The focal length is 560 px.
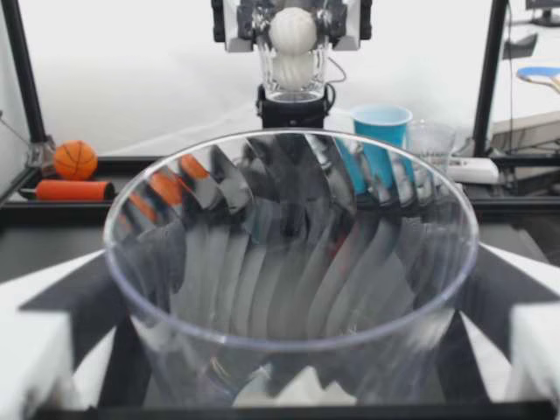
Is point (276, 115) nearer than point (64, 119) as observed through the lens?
Yes

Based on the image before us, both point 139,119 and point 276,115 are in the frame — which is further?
point 139,119

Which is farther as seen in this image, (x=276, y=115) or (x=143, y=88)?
(x=143, y=88)

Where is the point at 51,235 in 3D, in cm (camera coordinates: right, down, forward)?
(-32.1, 3.8, 72.9)

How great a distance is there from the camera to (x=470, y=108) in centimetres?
100.8

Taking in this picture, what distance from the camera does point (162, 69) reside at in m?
0.97

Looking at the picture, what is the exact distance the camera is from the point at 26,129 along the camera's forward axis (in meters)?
0.90

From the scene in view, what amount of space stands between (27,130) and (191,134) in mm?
275

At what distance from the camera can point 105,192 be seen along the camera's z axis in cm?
79.9

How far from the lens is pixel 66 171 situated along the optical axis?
0.85 meters

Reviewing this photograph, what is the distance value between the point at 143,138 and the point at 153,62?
139 mm

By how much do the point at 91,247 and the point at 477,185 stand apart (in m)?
0.58

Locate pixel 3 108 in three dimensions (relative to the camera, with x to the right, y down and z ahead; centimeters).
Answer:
(-44.1, -14.9, 83.8)

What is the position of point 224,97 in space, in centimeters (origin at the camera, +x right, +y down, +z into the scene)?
(-13.4, -20.2, 102.9)

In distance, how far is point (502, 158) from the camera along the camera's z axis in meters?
0.93

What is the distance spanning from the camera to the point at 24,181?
854mm

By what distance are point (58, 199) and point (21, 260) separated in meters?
0.14

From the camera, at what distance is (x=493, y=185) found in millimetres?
884

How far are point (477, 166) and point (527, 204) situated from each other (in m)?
0.12

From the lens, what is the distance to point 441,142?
82.0 centimetres

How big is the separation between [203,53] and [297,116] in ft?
1.14
